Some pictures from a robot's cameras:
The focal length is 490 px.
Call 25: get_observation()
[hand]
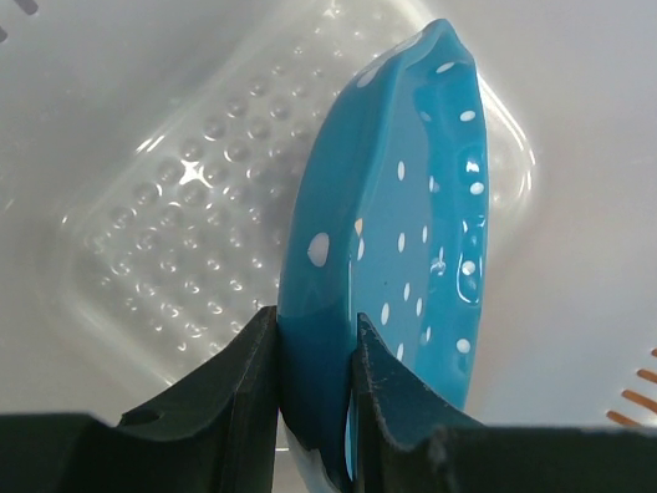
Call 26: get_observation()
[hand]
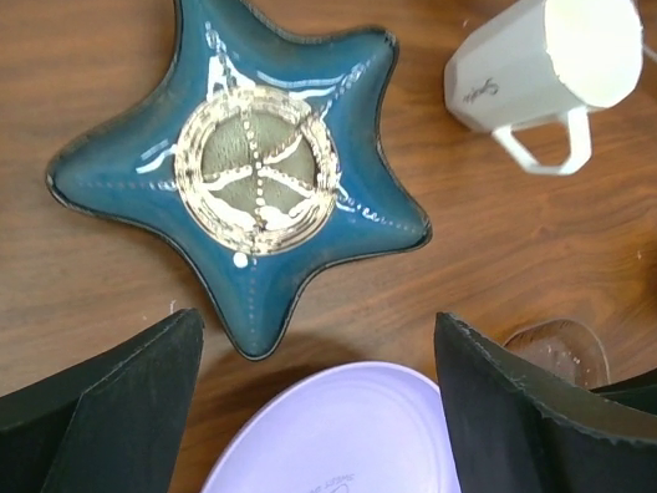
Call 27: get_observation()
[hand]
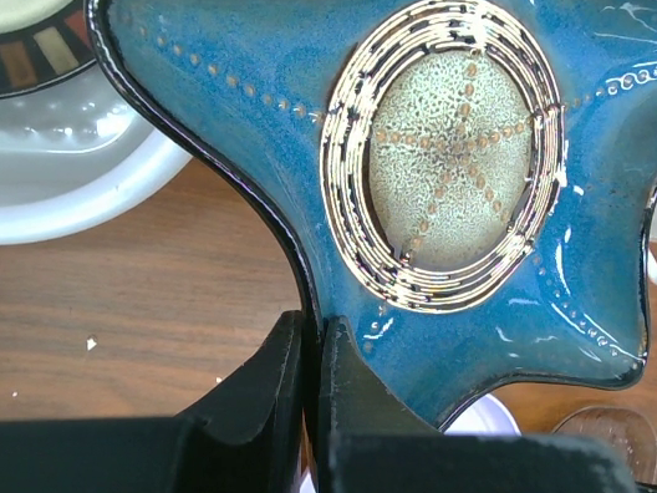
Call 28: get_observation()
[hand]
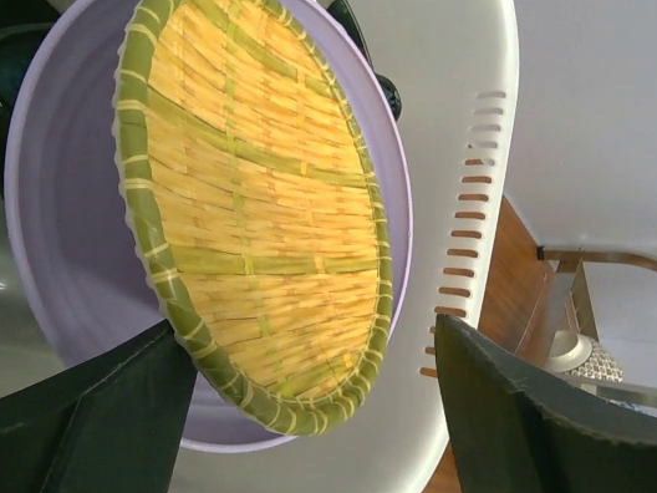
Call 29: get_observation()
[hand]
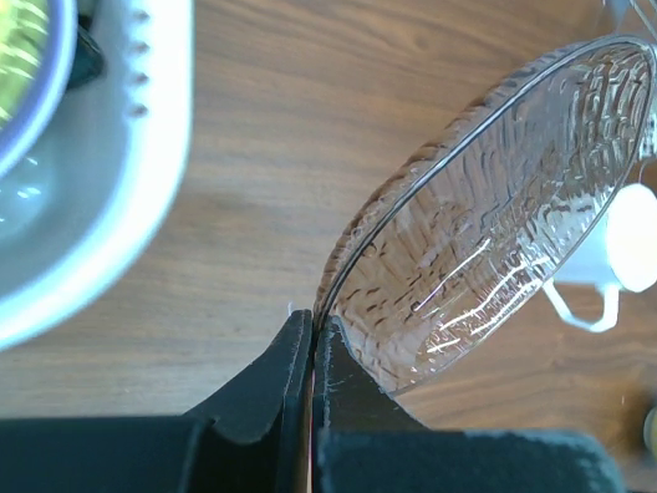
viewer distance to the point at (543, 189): 16.5 centimetres.
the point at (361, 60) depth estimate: 39.4 centimetres.
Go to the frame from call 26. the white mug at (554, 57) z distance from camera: 26.5 centimetres.
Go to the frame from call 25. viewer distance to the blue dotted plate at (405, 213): 20.5 centimetres.
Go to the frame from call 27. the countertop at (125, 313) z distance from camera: 32.7 centimetres.
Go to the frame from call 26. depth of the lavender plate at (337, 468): 30.0 centimetres.
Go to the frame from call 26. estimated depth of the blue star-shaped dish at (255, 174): 30.3 centimetres.
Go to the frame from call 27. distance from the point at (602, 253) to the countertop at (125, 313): 28.4 centimetres.
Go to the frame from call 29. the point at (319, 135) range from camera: 37.5 centimetres.
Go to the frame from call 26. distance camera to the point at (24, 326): 26.0 centimetres.
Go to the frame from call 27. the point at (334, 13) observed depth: 13.9 centimetres.
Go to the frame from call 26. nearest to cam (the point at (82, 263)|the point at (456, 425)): The point at (456, 425).
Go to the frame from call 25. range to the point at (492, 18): 27.9 centimetres.
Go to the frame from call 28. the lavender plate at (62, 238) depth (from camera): 14.8 centimetres.
